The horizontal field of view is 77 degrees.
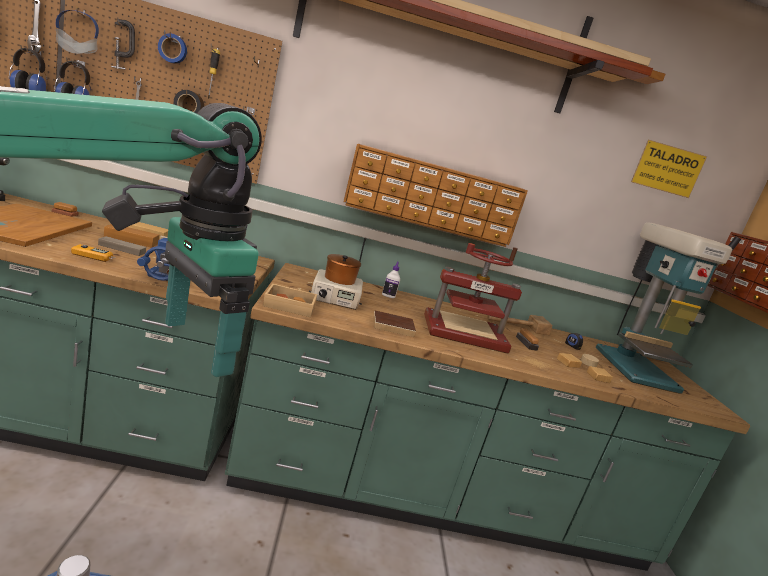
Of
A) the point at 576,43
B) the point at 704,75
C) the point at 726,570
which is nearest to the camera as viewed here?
the point at 576,43

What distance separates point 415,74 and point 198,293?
131.5cm

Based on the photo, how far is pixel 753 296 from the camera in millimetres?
1978

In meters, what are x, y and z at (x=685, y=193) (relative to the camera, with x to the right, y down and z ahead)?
(1.436, -0.450, 2.284)

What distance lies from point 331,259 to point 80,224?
1083mm

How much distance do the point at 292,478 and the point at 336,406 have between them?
15.15 inches

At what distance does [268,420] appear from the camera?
1889 millimetres

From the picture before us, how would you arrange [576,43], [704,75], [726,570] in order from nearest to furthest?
[576,43], [726,570], [704,75]

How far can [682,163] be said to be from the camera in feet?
7.356

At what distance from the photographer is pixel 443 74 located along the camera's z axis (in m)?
2.117

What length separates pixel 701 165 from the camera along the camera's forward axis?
2.246 meters

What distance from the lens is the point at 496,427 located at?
1913 mm

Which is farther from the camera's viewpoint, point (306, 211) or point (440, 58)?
point (306, 211)

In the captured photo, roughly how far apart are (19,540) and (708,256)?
2.688 metres

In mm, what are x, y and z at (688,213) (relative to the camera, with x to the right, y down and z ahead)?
(1471, -360, 2317)

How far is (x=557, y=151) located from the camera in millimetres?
2222

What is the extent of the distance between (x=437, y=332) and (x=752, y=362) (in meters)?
1.434

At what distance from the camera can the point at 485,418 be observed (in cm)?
189.8

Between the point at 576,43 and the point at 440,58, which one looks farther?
the point at 440,58

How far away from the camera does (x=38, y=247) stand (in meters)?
1.737

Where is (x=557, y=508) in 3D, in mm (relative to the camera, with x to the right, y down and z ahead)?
(737, 936, 2036)

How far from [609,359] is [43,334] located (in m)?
2.334
